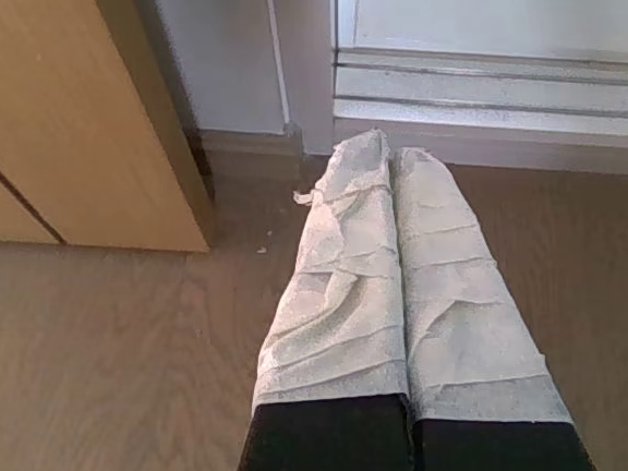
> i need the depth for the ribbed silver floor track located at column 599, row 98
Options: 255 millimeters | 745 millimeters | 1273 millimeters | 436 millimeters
745 millimeters
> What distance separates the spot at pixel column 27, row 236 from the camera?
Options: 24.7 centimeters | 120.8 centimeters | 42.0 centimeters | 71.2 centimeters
71.2 centimeters
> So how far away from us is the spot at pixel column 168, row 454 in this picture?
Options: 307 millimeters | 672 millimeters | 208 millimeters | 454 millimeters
672 millimeters
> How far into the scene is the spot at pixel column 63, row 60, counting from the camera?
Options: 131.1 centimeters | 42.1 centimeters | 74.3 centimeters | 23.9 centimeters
42.1 centimeters
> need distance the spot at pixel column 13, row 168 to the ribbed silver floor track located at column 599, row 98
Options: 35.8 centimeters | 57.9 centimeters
57.9 centimeters
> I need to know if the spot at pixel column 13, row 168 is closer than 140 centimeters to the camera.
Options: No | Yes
Yes
